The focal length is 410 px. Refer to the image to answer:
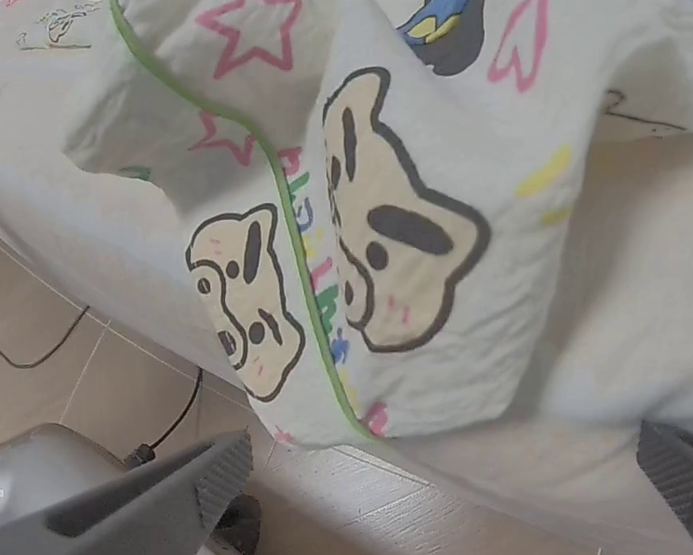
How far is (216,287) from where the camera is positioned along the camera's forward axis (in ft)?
0.396

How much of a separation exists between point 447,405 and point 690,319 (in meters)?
0.055

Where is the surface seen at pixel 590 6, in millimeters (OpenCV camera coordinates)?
(41, -47, 54)

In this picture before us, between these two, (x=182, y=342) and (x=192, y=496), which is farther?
(x=182, y=342)

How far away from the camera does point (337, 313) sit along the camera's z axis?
9.8cm

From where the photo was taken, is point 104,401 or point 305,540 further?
point 104,401

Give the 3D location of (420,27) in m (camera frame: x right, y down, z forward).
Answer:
(0.020, -0.076, 0.112)

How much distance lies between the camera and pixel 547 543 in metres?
0.375

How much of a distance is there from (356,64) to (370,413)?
73mm

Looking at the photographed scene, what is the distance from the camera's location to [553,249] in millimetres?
57

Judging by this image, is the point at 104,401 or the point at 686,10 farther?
the point at 104,401

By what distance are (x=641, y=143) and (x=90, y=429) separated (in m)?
0.788

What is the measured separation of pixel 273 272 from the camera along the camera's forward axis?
0.366ft

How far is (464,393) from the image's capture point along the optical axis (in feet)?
0.249

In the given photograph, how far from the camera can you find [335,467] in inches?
19.60

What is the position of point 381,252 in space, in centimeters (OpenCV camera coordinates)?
(0.6, -0.4, 6.9)

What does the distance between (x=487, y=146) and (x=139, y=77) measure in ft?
0.256

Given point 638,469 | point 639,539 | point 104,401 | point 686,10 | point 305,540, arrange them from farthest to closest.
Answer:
point 104,401, point 305,540, point 639,539, point 638,469, point 686,10

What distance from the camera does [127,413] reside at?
0.620 m

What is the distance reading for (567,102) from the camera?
0.175 feet

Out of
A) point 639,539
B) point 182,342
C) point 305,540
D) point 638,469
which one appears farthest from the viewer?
point 305,540

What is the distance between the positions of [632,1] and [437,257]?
5.7 centimetres
